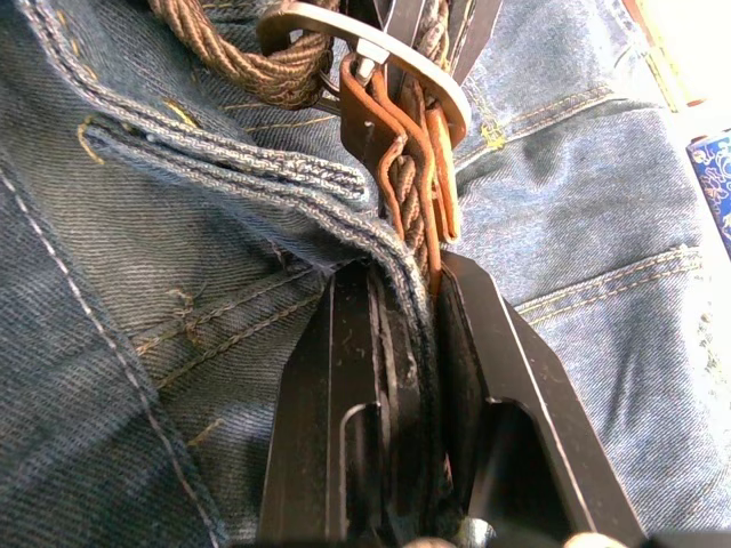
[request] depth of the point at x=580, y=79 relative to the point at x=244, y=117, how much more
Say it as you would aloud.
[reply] four inches
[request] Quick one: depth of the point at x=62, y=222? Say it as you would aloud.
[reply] three inches
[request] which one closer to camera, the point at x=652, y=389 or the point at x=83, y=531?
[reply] the point at x=83, y=531
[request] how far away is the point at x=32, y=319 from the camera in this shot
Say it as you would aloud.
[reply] three inches
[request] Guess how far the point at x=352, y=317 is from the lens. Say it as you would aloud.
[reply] three inches
